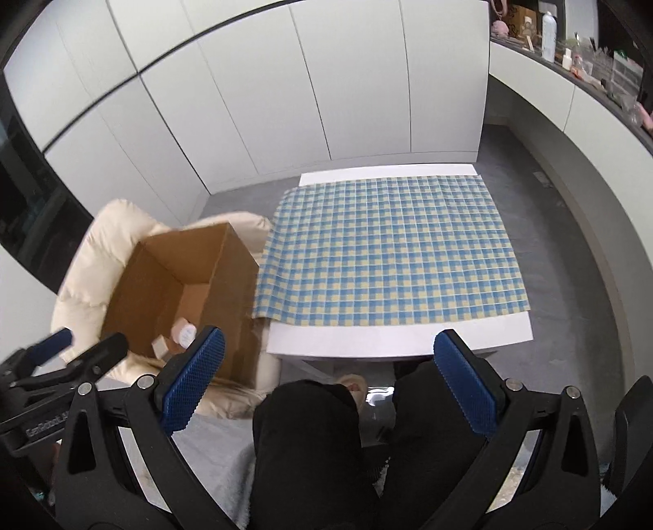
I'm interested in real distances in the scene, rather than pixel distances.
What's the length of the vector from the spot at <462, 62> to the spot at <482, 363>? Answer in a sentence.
The actual distance between the spot at <462, 62> and the spot at <482, 363> is close to 1.438 metres.
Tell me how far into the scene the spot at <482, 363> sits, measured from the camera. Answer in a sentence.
The estimated depth of the spot at <482, 363> from the camera is 0.075 metres.
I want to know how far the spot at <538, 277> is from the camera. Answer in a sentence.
The spot at <538, 277> lies at roughly 0.879 metres from the camera.
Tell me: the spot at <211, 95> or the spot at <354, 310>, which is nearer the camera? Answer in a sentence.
Of the two, the spot at <211, 95> and the spot at <354, 310>, the one nearest the camera is the spot at <354, 310>.
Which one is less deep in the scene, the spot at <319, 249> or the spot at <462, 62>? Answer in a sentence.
Of the spot at <319, 249> and the spot at <462, 62>, the lower depth value goes to the spot at <319, 249>.
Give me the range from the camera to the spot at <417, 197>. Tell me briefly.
The spot at <417, 197> is at a depth of 0.636 metres.
